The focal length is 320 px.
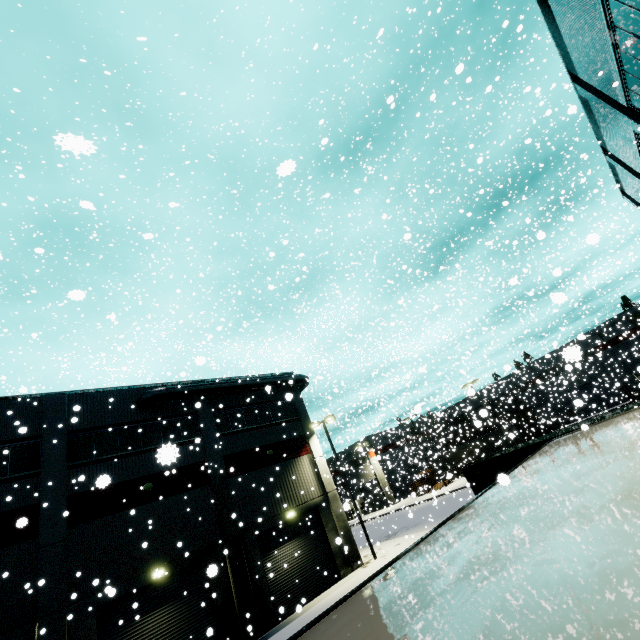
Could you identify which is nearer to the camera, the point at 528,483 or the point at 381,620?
the point at 381,620

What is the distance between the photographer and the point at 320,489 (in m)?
23.7

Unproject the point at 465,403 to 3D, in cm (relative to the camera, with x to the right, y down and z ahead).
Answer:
(2941, 1688, 6469)

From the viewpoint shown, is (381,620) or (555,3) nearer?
(381,620)

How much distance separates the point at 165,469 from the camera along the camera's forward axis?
1888cm

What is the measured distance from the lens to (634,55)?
9445 mm

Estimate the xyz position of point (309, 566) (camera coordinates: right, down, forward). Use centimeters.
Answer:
(-67, 1574, 2044)

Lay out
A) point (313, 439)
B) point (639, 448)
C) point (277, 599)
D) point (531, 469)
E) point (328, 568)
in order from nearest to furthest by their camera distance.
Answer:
point (639, 448), point (531, 469), point (277, 599), point (328, 568), point (313, 439)

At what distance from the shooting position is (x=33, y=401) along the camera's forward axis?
682 inches

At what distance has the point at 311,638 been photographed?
225cm

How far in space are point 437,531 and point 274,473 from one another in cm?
2109

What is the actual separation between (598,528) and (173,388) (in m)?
22.0

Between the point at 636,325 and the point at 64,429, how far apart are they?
6704cm

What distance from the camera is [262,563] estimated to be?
1878cm

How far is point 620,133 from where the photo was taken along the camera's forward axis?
1493 centimetres

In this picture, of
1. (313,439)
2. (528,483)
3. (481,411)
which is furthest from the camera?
(313,439)

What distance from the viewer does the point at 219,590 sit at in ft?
55.6

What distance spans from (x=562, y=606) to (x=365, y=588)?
189cm

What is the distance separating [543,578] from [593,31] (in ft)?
48.6

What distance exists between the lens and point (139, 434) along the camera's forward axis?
19.3m

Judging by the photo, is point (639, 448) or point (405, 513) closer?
point (639, 448)

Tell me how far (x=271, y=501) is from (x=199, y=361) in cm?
2003

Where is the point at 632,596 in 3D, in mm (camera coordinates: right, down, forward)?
(1231, 1089, 1261)
